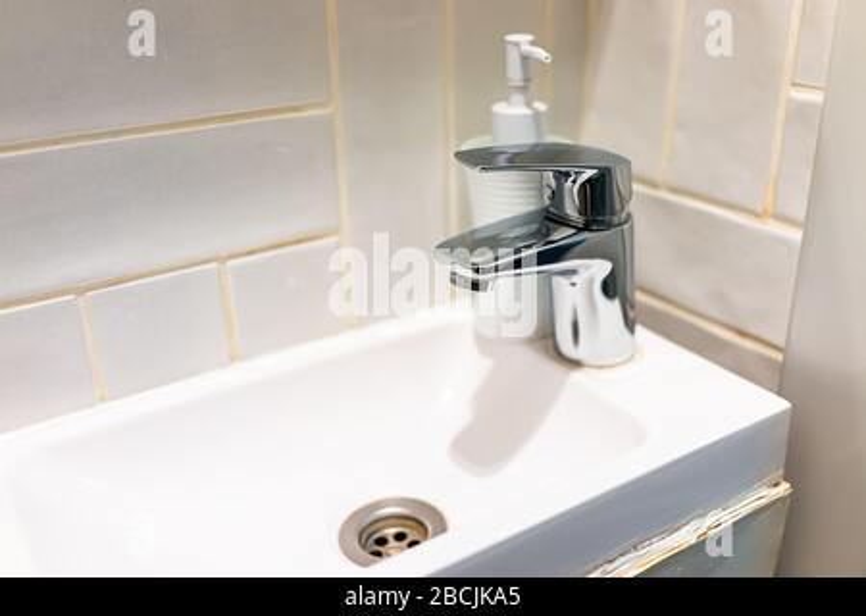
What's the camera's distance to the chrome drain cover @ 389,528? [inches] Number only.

32

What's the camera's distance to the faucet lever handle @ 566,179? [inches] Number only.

30

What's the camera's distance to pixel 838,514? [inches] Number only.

33

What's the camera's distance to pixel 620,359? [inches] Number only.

33

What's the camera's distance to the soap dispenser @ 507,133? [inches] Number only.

32

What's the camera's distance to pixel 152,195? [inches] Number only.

30

